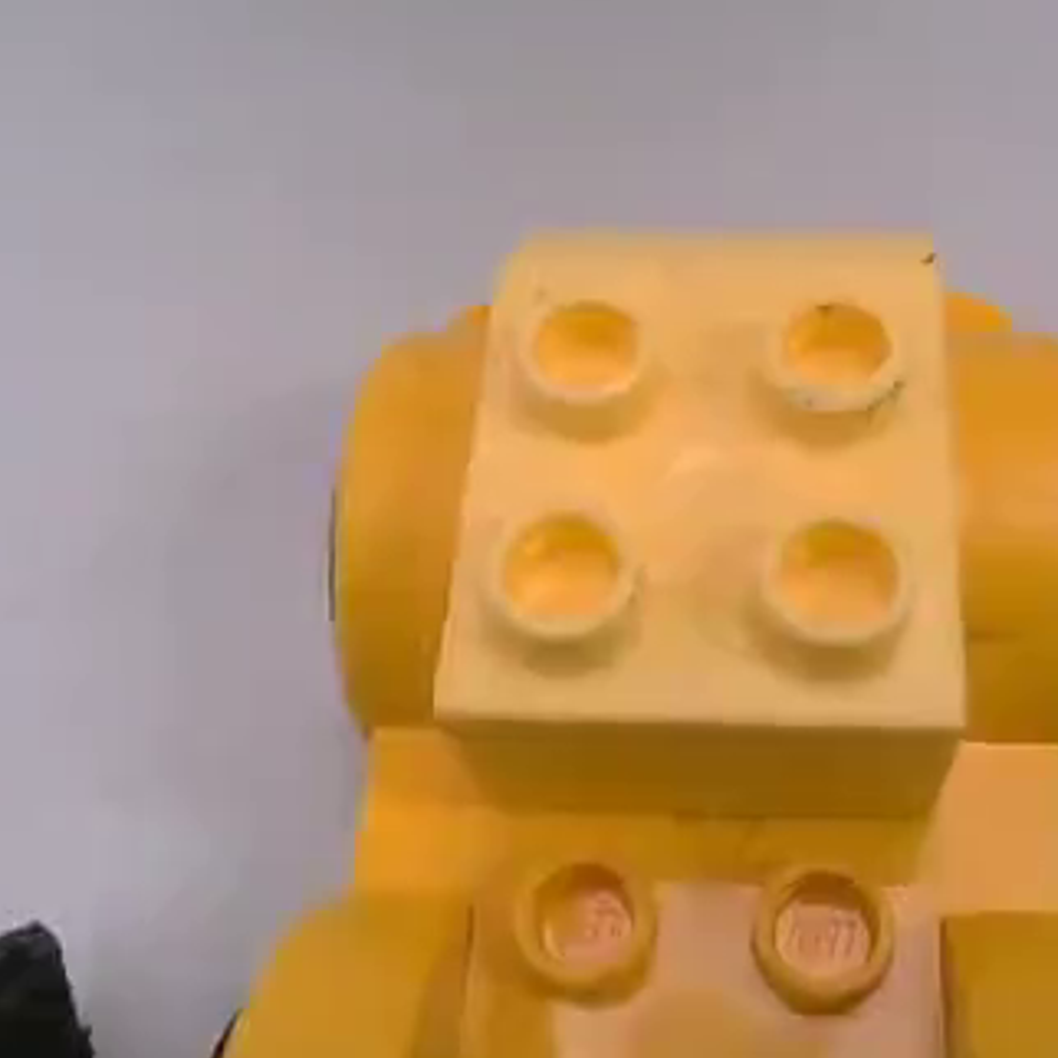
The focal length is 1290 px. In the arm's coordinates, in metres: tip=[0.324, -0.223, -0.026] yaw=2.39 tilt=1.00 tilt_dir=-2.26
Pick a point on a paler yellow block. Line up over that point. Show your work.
Paler yellow block: pixel (704, 484)
Where the gripper would land: (705, 993)
Error right in the image ~ 0.004 m
Error up in the image ~ 0.025 m
Image right, in the arm's axes = (cos(yaw), sin(yaw)) = (cos(2.39), sin(2.39)) = (-0.731, 0.683)
Image up, in the arm's axes = (-sin(yaw), cos(yaw)) = (-0.683, -0.731)
Move = error right * image right + error up * image up = 0.004 * (-0.731, 0.683) + 0.025 * (-0.683, -0.731) = (-0.020, -0.016) m
New position = tip + move = (0.324, -0.223) + (-0.020, -0.016) = (0.304, -0.239) m
Distance to move = sqrt((-0.020)**2 + (-0.016)**2) = 0.026 m
Lined up before moving (within 0.02 m)? 0.026 >= 0.02, so no
